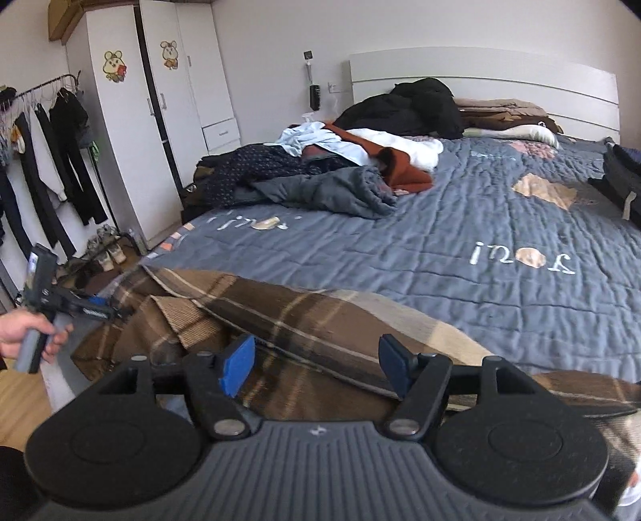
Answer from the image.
Between the surface at (421, 310) and the surface at (328, 324), what's the distance? Give it in mm.
about 151 mm
Depth check: is the surface at (265, 187) in front of the surface at (537, 324) from the camera's point of view? True or false?
false
From the camera's point of view, is the surface at (538, 352) or the surface at (359, 253) farther away?
the surface at (359, 253)
Can you tell if the surface at (82, 273) is more than 780 mm away from the camera? True or false?
true
So how far is the surface at (538, 352) from the surface at (537, 324)? Give it in mm.
about 49 mm
From where this photo was taken, how far away is the surface at (421, 310)? Give it in mm.
about 372 mm
Checking: how far is the surface at (328, 324) from my camera right now? Give it in mm.
about 289 mm
